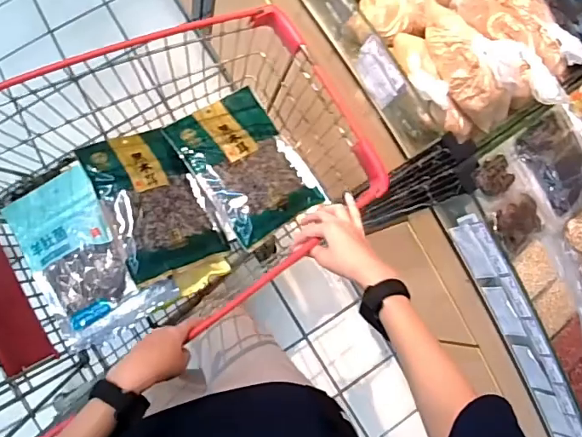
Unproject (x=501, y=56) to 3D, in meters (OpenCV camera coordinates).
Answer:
(0.335, -0.252, 0.752)

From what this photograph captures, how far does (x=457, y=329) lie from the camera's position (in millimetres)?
1018

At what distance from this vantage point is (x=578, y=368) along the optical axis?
805mm

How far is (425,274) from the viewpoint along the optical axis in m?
1.031

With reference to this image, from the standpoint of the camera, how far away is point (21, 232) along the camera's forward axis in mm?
885

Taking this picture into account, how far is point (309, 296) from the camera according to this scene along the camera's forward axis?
5.117 ft

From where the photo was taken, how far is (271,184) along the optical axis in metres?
1.002

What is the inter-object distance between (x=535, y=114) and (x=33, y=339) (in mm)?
928

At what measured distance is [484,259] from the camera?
0.808m

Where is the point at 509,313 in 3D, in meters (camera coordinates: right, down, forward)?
(0.369, 0.159, 0.817)

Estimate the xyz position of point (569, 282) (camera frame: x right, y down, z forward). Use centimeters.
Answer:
(50.2, 11.6, 84.4)

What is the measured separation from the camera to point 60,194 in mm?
900

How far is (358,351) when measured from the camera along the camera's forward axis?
1.535 metres
